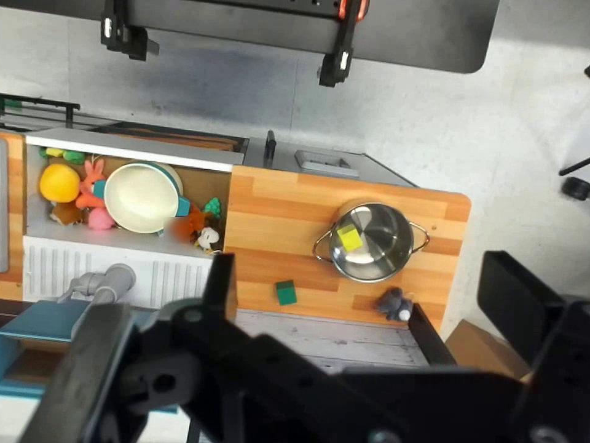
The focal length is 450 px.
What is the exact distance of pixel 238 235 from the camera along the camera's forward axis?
29.27 inches

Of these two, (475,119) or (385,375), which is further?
(475,119)

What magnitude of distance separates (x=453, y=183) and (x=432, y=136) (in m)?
0.16

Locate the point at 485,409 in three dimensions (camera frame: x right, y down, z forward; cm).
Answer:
(3.6, 3.5, 8.5)

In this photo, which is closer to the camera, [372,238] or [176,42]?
[372,238]

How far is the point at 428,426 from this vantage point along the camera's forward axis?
81mm

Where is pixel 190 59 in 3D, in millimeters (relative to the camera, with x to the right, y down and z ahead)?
(-281, -435, 1211)

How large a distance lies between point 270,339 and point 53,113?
1.24 metres

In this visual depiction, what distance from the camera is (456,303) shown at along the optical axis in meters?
1.51

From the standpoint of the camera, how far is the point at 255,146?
106.1 cm

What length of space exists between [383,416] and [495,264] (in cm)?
9.7

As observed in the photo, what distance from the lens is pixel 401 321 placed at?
79.3 cm

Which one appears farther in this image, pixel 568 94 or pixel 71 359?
pixel 568 94

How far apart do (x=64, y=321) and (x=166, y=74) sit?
773mm

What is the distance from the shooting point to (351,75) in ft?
4.11

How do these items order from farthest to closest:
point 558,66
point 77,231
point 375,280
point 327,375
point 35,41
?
point 558,66 → point 35,41 → point 77,231 → point 375,280 → point 327,375

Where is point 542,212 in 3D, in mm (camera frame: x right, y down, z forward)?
(780, -28, 1433)

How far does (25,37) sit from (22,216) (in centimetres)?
70.5

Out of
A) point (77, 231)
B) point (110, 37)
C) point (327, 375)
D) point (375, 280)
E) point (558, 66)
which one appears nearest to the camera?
point (327, 375)

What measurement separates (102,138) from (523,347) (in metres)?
0.80

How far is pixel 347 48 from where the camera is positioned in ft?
1.71

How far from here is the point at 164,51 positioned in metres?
1.20

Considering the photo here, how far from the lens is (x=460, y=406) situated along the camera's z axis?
86 mm
